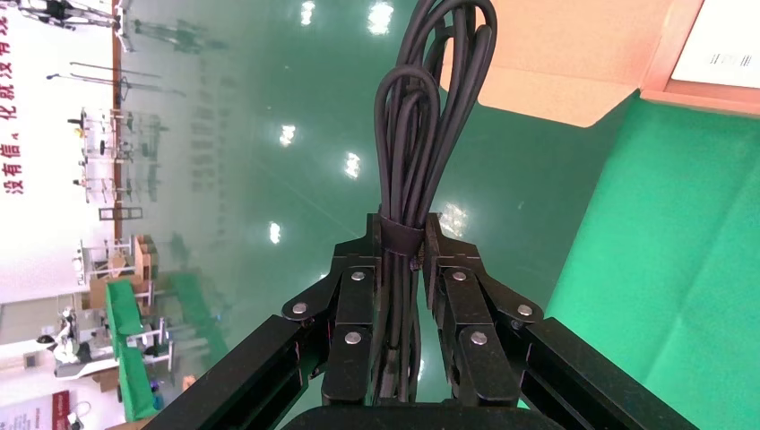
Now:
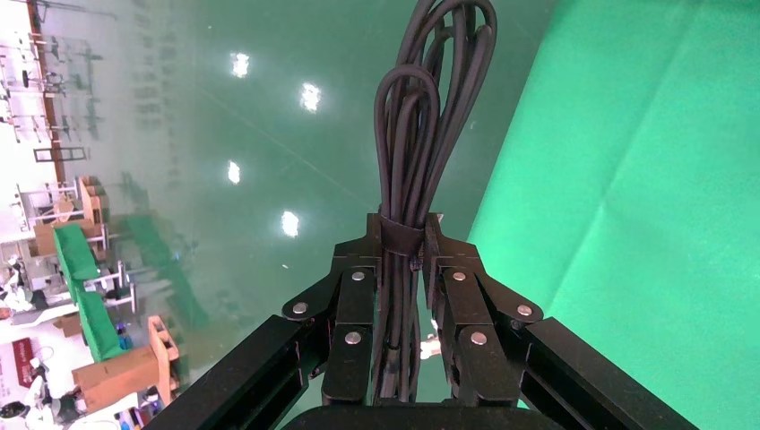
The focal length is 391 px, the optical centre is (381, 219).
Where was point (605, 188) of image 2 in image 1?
[680, 301]
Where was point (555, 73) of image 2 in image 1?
[621, 190]
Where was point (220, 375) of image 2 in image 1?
on the gripper
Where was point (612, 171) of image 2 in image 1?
[686, 285]
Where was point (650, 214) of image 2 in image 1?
[731, 331]
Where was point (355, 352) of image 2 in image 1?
on the gripper
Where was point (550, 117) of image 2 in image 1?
[618, 229]
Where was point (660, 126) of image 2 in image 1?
[734, 248]
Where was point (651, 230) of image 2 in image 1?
[734, 347]
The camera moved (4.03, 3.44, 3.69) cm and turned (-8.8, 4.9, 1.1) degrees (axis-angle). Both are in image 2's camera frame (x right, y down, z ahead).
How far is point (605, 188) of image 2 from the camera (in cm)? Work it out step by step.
Match in image 1: (680, 301)
Lens distortion: small
With the camera's turn undone = (680, 301) rotated by (8.8, -4.9, -1.1) degrees = (626, 232)
Shift in y = 232 - 188 = 44 px
Pixels from centre = 232 - 219 = 13 px
Depth = (focal length · move down - pixels from centre · move ahead) / shift = (391 · 3.44 - 13 · 3.69) / 44 = (1345.04 - 47.97) / 44 = 1297.07 / 44 = 29.5 cm
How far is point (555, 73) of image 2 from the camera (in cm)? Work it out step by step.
Match in image 1: (621, 190)
Lens distortion: small
With the camera's turn undone = (621, 190) rotated by (8.8, -4.9, -1.1) degrees = (581, 127)
Shift in y = 127 - 73 = 54 px
Pixels from centre = 127 - 219 = -92 px
Depth = (focal length · move down - pixels from centre · move ahead) / shift = (391 · 3.44 - (-92) · 3.69) / 54 = (1345.04 - (-339.48)) / 54 = 1684.52 / 54 = 31.2 cm
